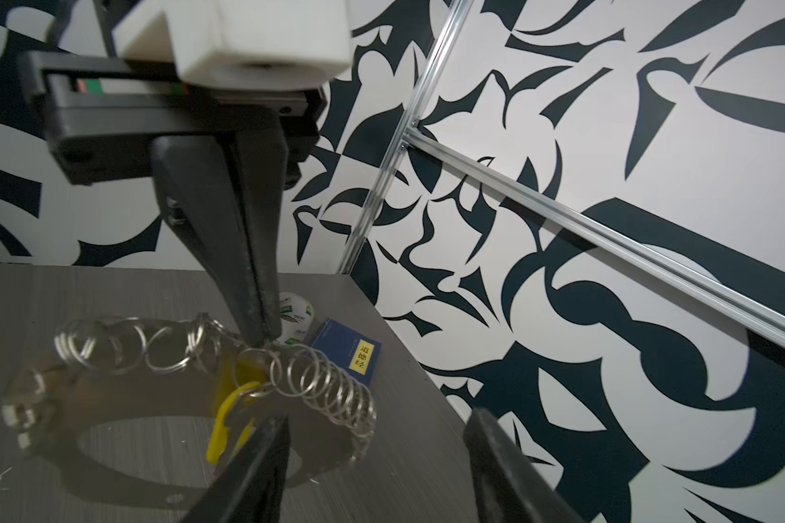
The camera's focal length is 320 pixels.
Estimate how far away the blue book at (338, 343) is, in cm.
61.6
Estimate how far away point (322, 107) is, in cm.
15.5
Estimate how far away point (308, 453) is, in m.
0.19
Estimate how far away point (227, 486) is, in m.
0.06
